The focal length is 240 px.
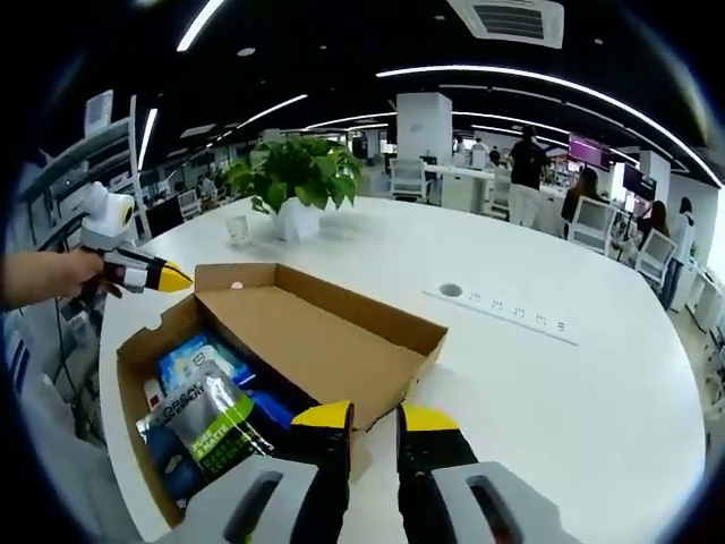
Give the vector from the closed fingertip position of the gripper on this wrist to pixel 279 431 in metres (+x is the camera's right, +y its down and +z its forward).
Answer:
(-0.078, 0.045, 0.014)

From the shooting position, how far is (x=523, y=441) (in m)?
0.174

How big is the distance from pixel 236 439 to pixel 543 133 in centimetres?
710.2

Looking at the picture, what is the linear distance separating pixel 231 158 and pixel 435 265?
689.0cm

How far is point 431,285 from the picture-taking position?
1.404ft

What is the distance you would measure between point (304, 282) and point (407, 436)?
1.015 feet

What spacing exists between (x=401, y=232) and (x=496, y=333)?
1.399 feet

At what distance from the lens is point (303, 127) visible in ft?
16.861

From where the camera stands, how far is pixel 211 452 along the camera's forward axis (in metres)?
0.117

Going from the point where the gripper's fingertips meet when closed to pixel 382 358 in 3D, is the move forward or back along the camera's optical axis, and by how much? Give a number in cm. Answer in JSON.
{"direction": "forward", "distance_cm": 11.9}

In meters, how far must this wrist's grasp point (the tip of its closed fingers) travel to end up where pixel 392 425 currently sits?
0.117

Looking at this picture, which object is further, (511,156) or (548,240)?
(511,156)

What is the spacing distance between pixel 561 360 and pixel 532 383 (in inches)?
2.93

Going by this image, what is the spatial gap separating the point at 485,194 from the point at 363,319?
3.159 metres

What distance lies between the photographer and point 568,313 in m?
0.335

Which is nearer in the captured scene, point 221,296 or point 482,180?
point 221,296

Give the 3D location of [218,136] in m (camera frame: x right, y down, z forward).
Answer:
(-4.127, -4.141, 4.396)

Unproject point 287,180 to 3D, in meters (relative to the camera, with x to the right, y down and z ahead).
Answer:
(-0.201, -0.261, 0.496)

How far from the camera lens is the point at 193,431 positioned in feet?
0.419

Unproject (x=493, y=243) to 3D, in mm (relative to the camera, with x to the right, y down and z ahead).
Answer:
(337, -135, 601)

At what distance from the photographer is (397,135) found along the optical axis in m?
4.610

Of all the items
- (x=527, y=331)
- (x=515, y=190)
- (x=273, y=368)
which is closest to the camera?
(x=273, y=368)

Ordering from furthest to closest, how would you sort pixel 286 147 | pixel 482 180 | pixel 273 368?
1. pixel 482 180
2. pixel 286 147
3. pixel 273 368

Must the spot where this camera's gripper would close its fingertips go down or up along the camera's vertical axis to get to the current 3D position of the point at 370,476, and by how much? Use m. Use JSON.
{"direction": "down", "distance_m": 0.110}

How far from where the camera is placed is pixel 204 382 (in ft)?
0.560

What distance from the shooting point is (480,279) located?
440 millimetres

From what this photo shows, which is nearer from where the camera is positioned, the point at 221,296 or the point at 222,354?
the point at 222,354
